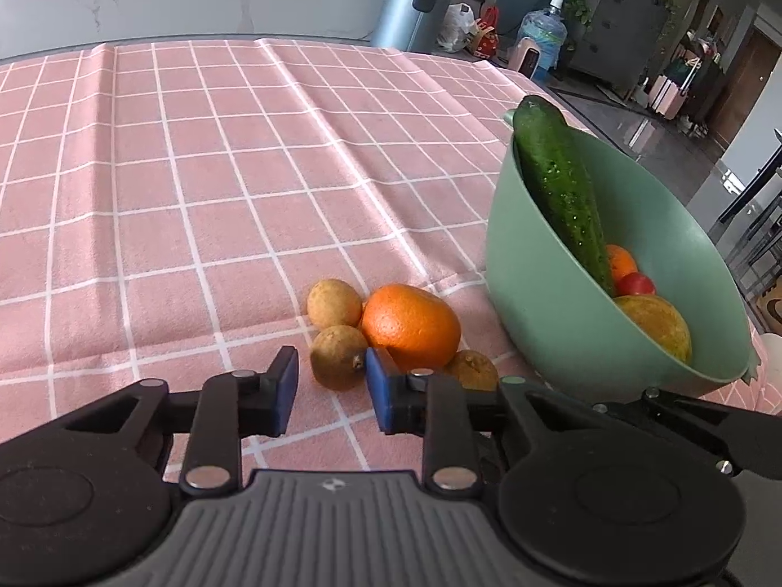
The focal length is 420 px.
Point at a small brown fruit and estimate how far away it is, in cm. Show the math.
Pixel: (337, 357)
Endpoints: (331, 389), (343, 324)
Size in pixels = sqrt((343 - 331)^2 + (389 - 324)^2) = 66 px
True size: about 2.6 cm
Distance = focal length * true size / size in pixels = 420 * 2.6 / 66 = 16.5 cm
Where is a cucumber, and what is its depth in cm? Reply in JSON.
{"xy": [562, 187], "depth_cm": 18.5}
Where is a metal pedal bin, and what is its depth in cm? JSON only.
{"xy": [416, 10], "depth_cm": 128.7}
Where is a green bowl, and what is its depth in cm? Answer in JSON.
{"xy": [529, 284], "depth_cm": 17.0}
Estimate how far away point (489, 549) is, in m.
0.04
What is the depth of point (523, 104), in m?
0.18
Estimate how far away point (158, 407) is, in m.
0.08
